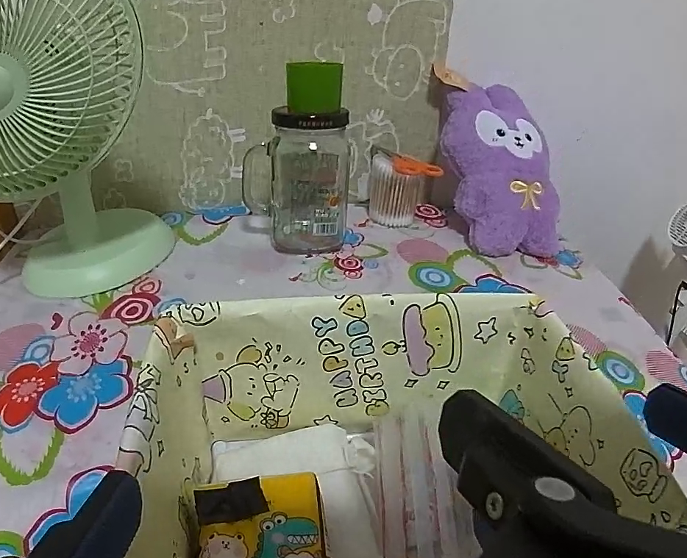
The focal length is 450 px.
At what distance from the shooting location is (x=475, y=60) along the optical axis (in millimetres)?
516

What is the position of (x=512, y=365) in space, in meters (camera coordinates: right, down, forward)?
(0.094, 0.045, 0.236)

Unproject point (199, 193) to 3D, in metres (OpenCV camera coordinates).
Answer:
(-0.176, -0.111, 0.541)

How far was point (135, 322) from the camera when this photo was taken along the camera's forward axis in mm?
342

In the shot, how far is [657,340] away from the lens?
37.7 cm

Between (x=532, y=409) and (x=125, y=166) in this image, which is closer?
(x=532, y=409)

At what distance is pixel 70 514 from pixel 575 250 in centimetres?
58.1

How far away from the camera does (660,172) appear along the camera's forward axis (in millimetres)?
644

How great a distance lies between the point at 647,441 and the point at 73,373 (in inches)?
13.80

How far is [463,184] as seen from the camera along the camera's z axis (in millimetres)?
493

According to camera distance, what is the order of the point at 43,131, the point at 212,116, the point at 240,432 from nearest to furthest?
the point at 240,432
the point at 43,131
the point at 212,116

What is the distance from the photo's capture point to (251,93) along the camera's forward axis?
1.618ft

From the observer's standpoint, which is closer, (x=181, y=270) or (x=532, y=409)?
(x=532, y=409)

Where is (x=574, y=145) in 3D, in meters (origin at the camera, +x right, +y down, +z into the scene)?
(0.346, -0.210, 0.599)

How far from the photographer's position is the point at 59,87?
25.2 centimetres

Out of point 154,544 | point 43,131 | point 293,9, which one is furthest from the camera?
point 293,9

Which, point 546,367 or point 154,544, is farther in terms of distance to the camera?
point 546,367

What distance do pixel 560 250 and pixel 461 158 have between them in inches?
6.60

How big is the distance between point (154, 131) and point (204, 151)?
0.214 ft

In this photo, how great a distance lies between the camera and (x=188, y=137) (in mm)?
502

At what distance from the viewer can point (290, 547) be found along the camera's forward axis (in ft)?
0.470

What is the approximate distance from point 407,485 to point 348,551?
40 mm

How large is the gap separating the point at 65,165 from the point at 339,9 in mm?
344
